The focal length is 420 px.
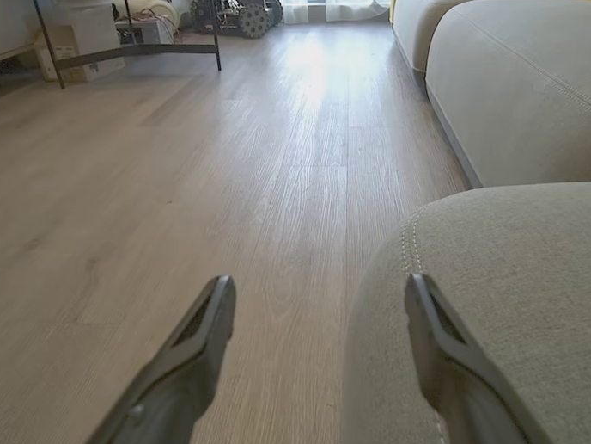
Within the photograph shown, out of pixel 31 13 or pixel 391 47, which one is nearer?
pixel 31 13

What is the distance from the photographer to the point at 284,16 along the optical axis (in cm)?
342.4

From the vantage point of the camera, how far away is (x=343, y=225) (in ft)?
3.047

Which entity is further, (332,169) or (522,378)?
(332,169)

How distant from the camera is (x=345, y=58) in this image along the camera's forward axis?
2291mm

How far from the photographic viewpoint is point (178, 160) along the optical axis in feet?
4.180

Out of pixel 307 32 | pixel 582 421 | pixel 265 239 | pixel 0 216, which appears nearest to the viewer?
pixel 582 421

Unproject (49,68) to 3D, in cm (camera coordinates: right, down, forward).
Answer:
(-117.9, -73.5, 207.8)

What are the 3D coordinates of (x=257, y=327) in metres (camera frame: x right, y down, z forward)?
(-0.061, 0.170, 0.694)

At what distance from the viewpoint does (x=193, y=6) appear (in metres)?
3.192

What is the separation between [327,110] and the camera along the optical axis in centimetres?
157.6

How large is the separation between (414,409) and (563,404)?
0.064 metres

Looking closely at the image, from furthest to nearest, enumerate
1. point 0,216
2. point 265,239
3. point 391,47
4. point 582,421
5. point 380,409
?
point 391,47 > point 0,216 > point 265,239 > point 380,409 > point 582,421

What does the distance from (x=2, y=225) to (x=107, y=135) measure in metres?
0.544

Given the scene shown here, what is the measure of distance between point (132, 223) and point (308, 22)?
114.72 inches

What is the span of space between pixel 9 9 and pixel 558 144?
7.258 ft

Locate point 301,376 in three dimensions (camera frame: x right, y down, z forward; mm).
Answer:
(9, 220, 609)

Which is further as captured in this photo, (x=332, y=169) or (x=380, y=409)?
(x=332, y=169)

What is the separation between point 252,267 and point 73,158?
825 millimetres

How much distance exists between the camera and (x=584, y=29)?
2.524 feet

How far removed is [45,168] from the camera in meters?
1.281

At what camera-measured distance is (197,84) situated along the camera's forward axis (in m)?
1.963

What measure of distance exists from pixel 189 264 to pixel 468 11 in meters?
0.977
